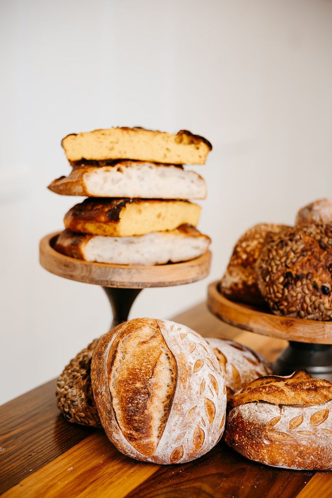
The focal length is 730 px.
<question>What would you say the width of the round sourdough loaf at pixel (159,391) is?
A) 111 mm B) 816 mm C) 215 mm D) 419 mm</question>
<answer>C) 215 mm</answer>
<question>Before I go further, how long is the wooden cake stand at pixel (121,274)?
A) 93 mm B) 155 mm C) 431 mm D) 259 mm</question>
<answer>D) 259 mm</answer>
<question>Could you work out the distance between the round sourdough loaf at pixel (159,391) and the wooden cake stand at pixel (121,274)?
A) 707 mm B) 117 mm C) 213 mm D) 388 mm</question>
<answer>C) 213 mm</answer>
